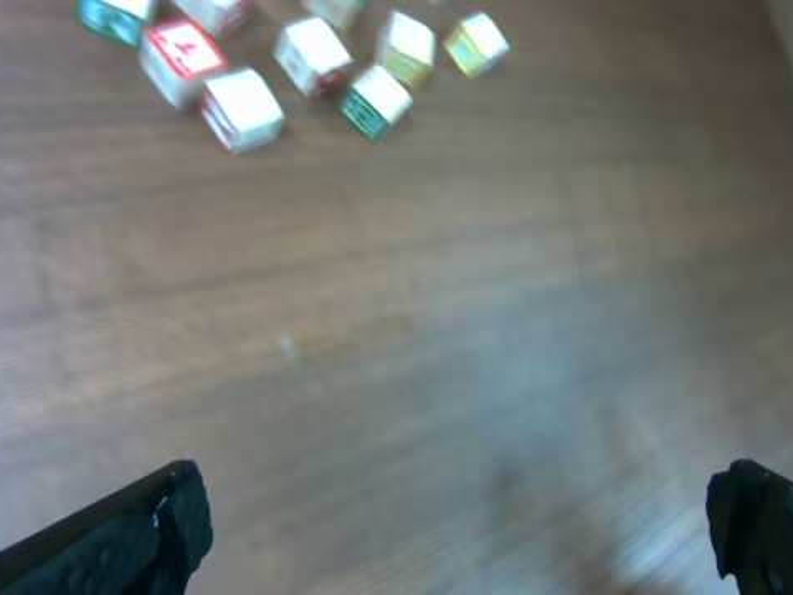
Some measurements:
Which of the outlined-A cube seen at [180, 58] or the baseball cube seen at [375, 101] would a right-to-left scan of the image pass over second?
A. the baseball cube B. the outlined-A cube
B.
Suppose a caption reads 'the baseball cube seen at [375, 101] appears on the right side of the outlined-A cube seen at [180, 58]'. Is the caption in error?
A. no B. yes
A.
